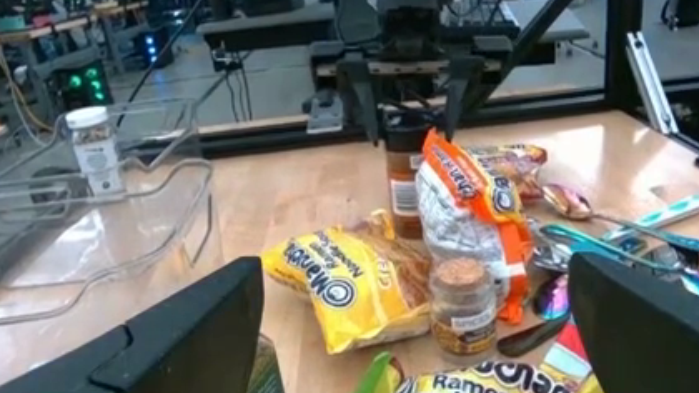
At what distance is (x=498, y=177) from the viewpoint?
38.8 cm

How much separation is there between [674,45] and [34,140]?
495.3 cm

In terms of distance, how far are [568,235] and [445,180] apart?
12.5 centimetres

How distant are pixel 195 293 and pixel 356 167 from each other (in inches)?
22.90

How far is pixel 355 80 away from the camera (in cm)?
46.5

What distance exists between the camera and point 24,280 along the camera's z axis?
1.683 feet

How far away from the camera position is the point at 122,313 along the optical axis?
440 mm

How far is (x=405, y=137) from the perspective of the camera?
0.446 meters

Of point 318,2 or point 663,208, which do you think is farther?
point 318,2

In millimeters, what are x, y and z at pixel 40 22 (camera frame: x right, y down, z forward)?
(-2494, -1407, 4335)

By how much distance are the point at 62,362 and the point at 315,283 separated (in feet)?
0.972

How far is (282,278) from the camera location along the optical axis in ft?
1.335

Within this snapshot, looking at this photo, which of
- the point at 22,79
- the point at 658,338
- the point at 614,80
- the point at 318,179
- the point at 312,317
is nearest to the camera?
the point at 658,338

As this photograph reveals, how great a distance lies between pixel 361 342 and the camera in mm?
333

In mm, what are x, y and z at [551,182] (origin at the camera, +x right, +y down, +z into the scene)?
(212, -15, 559)

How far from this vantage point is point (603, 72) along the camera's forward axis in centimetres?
80.3

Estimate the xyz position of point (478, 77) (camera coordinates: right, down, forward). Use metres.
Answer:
(0.116, -0.107, 0.478)

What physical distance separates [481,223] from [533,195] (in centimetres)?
16.7

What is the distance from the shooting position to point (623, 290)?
0.086 meters

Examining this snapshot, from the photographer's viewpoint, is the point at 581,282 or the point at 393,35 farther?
the point at 393,35

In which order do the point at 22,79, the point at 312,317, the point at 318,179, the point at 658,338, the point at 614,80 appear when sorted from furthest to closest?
the point at 22,79 → the point at 614,80 → the point at 318,179 → the point at 312,317 → the point at 658,338

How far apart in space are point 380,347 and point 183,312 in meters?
0.300

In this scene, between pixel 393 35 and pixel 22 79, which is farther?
pixel 22 79
